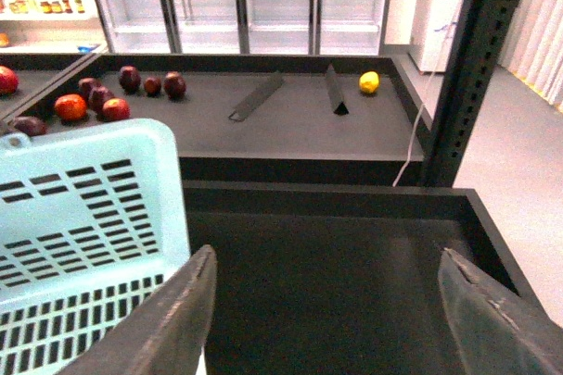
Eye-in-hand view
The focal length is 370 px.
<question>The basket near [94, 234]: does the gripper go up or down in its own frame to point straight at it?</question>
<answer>down</answer>
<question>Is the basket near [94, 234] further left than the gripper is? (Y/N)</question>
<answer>Y</answer>
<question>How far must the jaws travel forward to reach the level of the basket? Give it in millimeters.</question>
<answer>approximately 222 mm</answer>
